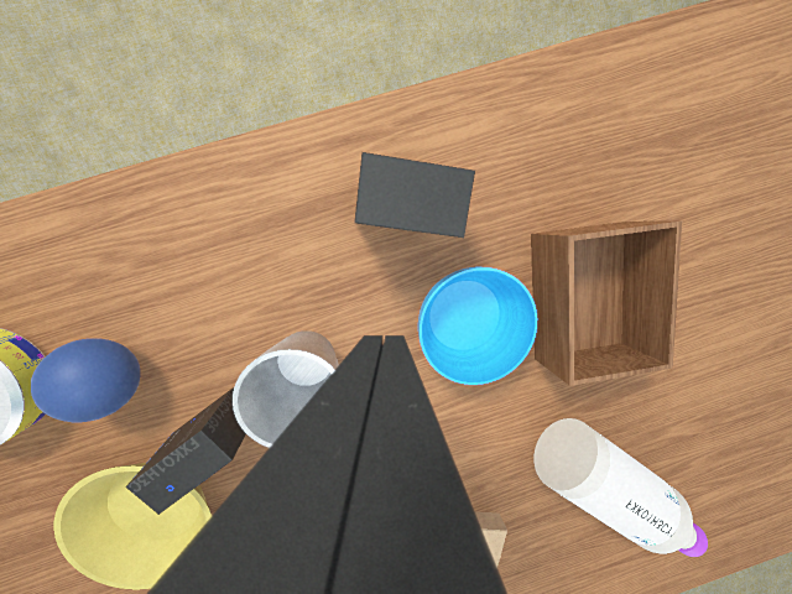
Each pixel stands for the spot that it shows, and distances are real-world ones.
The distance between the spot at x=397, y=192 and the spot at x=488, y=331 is 15.5 cm.
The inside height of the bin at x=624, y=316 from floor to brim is 4.8 cm.
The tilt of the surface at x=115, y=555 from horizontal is 57°.
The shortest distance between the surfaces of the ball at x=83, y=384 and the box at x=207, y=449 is 4.2 cm.
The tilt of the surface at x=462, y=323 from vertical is 90°.
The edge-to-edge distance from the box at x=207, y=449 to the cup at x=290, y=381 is 2.9 cm.
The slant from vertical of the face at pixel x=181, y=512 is 90°.
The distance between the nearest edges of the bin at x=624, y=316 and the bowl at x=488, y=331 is 1.7 cm.
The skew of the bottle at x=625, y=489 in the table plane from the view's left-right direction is 37°.
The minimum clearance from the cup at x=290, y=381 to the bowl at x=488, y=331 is 6.0 cm.
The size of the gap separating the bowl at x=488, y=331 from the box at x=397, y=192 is 2.7 cm.
